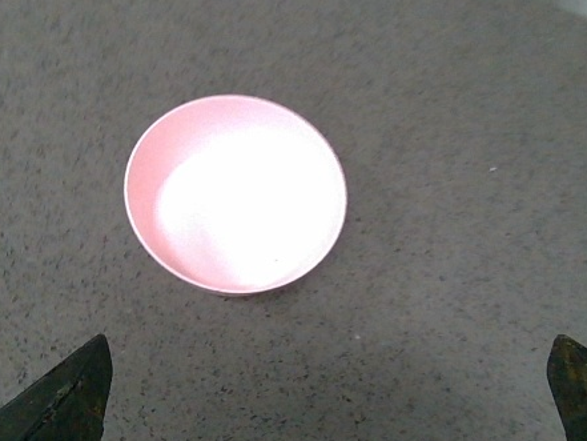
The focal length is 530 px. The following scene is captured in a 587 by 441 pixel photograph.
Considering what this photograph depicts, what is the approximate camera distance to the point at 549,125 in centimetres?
41.4

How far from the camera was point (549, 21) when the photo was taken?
0.470 metres

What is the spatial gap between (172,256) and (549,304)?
240 mm

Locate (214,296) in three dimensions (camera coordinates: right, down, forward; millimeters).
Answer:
(-46, 44, 305)

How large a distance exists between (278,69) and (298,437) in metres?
0.249

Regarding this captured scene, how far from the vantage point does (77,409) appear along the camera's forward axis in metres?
0.083

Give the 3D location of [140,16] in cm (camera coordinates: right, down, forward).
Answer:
(-11.2, -14.8, 38.4)

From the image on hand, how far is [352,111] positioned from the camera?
1.257 feet

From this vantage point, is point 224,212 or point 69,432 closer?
point 69,432

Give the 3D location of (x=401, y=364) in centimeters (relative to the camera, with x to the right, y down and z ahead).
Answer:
(6.3, 8.4, 30.9)

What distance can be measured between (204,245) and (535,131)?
268mm

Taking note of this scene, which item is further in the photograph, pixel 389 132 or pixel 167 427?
pixel 389 132

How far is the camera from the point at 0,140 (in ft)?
1.047

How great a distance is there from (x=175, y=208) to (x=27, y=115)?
11.5cm

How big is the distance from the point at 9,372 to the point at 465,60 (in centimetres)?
38.5

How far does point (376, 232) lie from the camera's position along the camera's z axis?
1.128 ft

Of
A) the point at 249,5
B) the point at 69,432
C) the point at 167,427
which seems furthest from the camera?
the point at 249,5

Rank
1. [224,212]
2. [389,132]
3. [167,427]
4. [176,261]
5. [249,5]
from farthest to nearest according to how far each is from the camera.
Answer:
[249,5], [389,132], [224,212], [176,261], [167,427]

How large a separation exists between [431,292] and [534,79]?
21.8 cm

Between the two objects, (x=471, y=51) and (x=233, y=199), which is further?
(x=471, y=51)

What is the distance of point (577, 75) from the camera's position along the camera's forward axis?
1.463 feet

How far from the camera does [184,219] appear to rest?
31.9 centimetres

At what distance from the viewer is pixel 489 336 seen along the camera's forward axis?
327 millimetres
